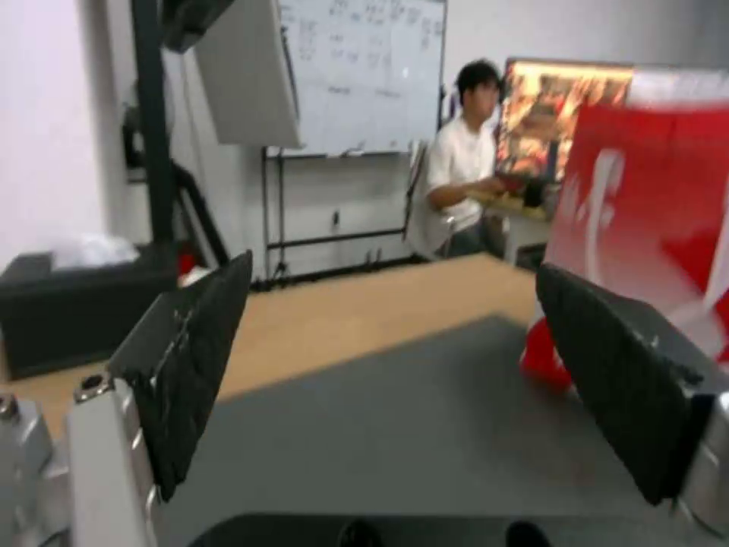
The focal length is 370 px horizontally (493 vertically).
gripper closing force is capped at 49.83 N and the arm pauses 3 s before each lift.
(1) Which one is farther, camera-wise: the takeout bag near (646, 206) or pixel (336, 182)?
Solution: Pixel (336, 182) lies farther out.
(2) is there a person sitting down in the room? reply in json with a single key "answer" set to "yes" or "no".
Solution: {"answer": "yes"}
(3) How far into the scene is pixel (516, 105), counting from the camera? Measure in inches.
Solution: The depth is 59.3 in.
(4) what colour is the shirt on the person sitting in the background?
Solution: the shirt is white.
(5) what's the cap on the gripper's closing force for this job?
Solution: 49.83 N
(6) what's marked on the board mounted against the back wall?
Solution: it has rows of dark handwriting on it.
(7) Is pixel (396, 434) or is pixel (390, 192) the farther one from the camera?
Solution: Pixel (390, 192), I'd say.
